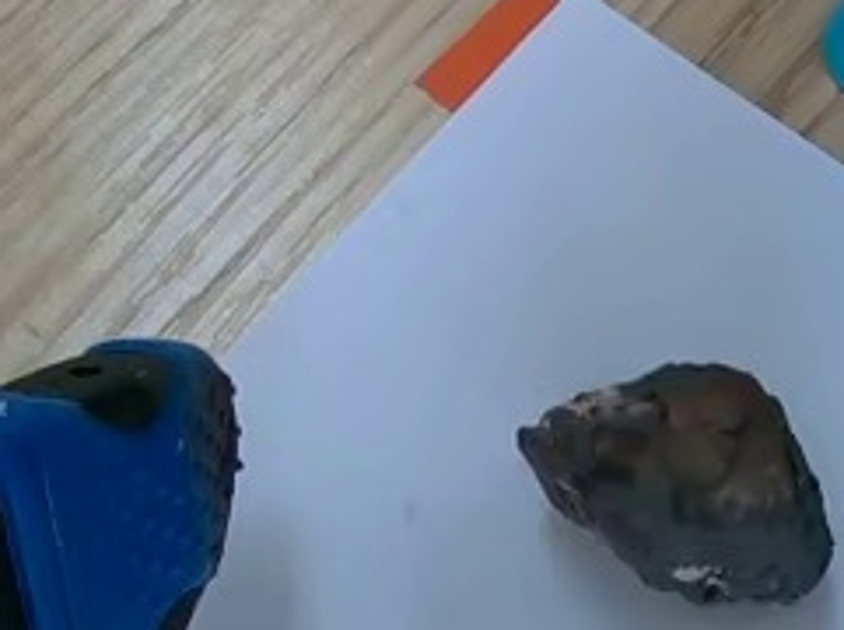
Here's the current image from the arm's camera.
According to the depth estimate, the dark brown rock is 11.1 cm from the camera.
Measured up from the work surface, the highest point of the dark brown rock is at 2.2 cm.
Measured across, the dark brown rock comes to 1.8 cm.
